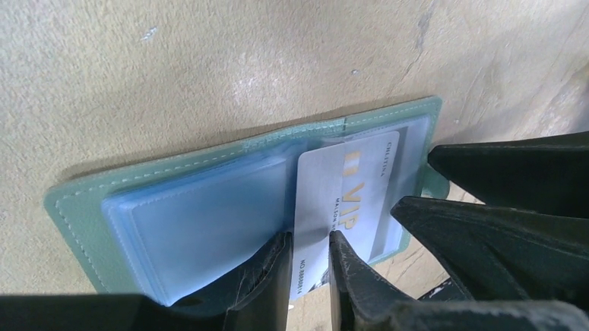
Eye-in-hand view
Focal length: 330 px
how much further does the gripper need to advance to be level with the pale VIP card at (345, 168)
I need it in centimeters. Around 2.0 centimeters forward.
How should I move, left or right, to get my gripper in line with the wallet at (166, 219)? Looks like left.
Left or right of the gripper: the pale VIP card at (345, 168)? Right.
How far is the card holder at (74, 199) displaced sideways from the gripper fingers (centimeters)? Around 7.1 centimeters left.
